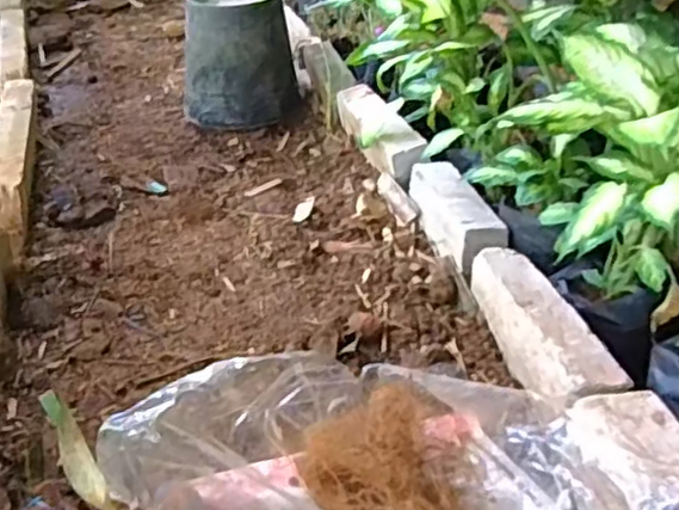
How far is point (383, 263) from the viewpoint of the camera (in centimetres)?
140.0

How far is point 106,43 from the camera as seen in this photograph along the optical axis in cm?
246.2

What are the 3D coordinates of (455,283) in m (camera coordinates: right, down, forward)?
(0.189, 0.043, 1.325)

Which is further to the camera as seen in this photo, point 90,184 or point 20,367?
point 90,184

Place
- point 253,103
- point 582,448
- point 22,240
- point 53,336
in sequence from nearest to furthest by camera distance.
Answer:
point 582,448 → point 53,336 → point 22,240 → point 253,103

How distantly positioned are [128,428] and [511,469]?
19.52 inches

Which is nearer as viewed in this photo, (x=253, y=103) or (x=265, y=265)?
(x=265, y=265)

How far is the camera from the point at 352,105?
69.18 inches

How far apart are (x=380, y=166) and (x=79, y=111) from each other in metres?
0.890

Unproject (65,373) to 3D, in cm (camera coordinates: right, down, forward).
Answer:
(-43.4, 18.6, 114.8)

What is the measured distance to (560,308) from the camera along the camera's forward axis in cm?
112.2

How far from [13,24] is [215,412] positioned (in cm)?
165.7

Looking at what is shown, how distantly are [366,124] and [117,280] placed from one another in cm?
64.6

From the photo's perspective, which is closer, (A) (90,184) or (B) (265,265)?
(B) (265,265)

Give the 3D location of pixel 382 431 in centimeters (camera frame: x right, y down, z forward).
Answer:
(4.5, 20.2, 91.9)

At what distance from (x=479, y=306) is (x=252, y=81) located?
0.889m

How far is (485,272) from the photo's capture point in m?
1.225

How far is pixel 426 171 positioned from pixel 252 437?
2.237ft

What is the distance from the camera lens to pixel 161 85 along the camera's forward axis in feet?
7.058

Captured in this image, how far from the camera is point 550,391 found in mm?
1065

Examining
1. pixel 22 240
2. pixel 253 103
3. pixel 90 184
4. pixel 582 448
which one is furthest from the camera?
pixel 253 103

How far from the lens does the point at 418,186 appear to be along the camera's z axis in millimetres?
1449

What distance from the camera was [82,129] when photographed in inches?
73.82
